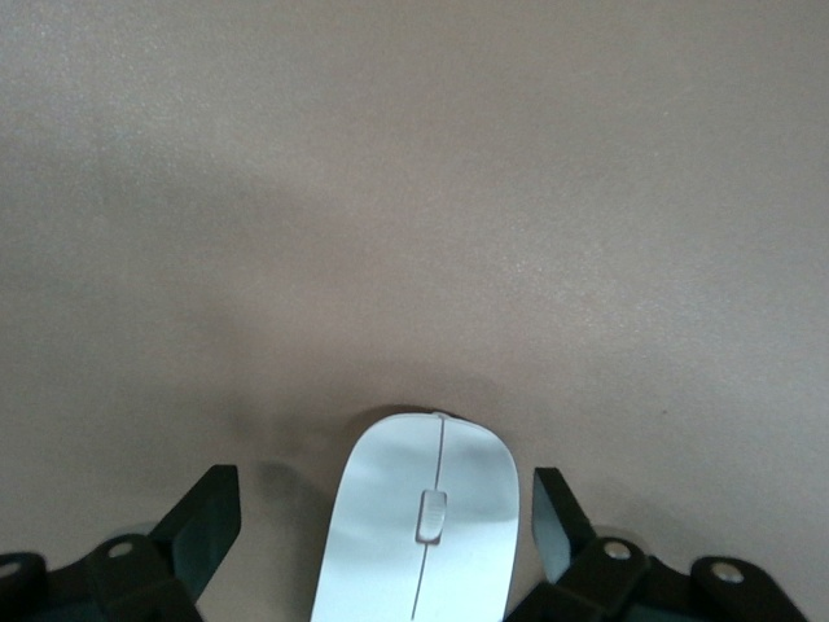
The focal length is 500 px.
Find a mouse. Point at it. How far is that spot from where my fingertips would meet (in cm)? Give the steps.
Where the fingertips would meet: pixel (387, 506), depth ≈ 16.4 cm
Mouse: pixel (421, 541), depth ≈ 13.3 cm
Forward = object depth − fingertip depth = 13.3 − 16.4 = -3.1 cm
Right of the fingertips ≈ 1.1 cm
Down from the fingertips ≈ -0.3 cm
Distance = √(forward² + right² + down²) = √((-3.1)² + 1.1² + (-0.3)²) = 3.3 cm
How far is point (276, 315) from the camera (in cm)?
15.0
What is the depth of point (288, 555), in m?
0.158
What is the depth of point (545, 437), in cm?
16.2
